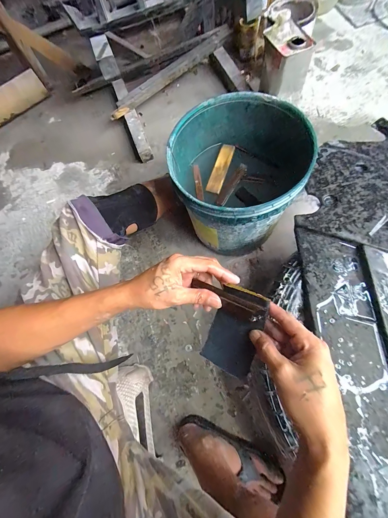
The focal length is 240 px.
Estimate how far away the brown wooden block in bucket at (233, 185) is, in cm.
61.4
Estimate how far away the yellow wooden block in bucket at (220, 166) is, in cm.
63.1
